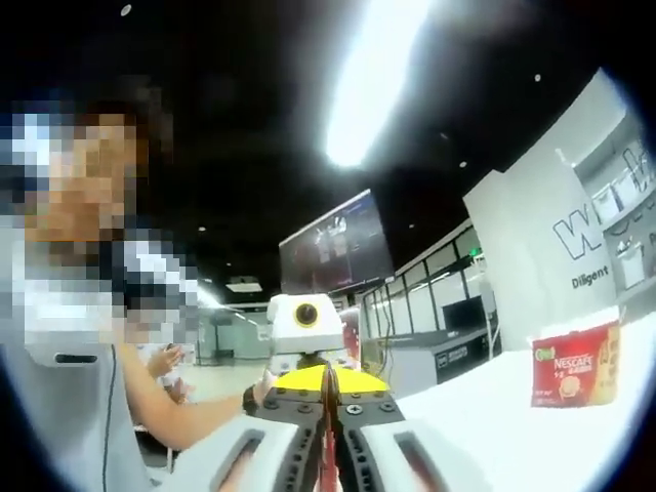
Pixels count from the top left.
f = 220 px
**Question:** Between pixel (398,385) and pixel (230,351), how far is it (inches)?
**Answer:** approx. 165.3 in

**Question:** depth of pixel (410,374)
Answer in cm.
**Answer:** approx. 225.1 cm

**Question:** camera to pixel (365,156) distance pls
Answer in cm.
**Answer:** approx. 200.5 cm

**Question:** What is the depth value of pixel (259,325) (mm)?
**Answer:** approx. 5125 mm

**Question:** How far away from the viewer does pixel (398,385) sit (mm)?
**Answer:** approx. 2454 mm

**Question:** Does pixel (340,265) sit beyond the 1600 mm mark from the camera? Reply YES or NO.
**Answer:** NO

